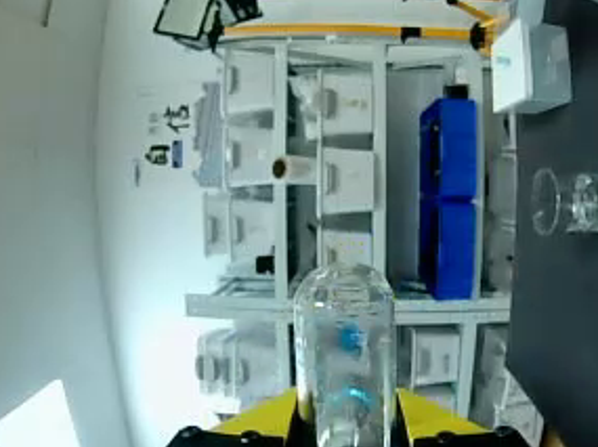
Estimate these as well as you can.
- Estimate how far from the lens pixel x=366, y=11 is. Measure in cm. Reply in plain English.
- Depth: 220 cm.
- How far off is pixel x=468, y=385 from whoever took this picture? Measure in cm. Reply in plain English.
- Roughly 187 cm.
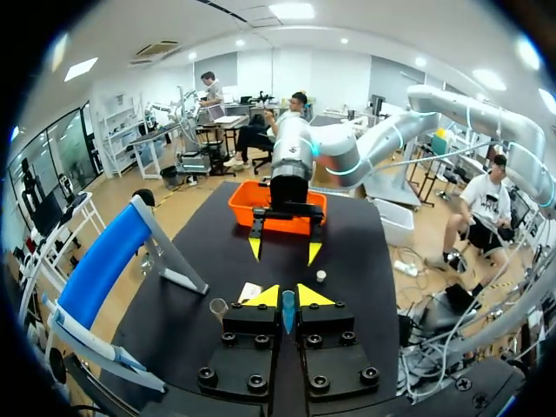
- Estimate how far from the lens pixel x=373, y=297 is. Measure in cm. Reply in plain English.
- Depth: 40 cm.
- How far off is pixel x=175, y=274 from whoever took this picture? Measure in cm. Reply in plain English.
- Roughly 42 cm.
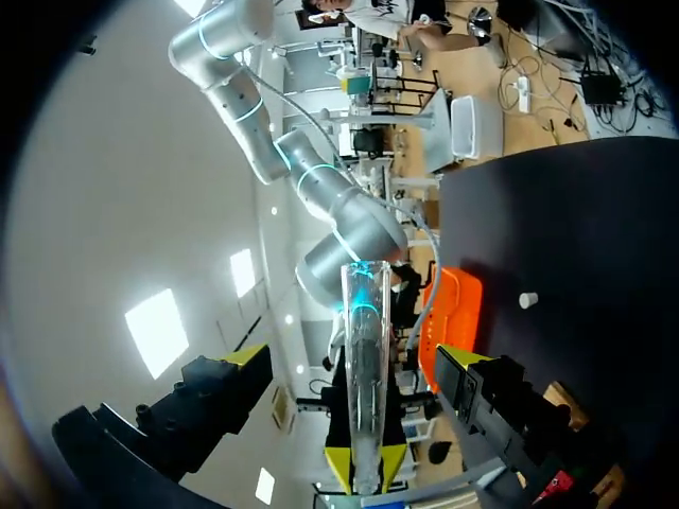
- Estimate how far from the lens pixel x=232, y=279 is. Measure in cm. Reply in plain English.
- Depth: 275 cm.
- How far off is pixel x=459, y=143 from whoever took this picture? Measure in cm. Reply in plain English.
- Roughly 128 cm.
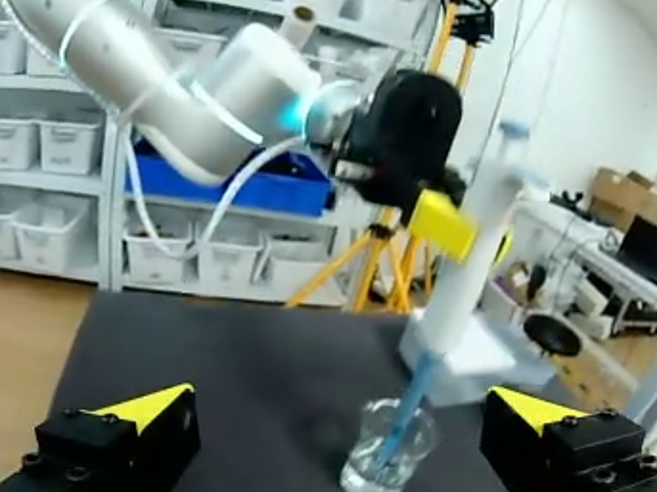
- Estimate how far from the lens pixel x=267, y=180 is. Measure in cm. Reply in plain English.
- Depth: 159 cm.
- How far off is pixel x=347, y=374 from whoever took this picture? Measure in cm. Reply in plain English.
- Roughly 48 cm.
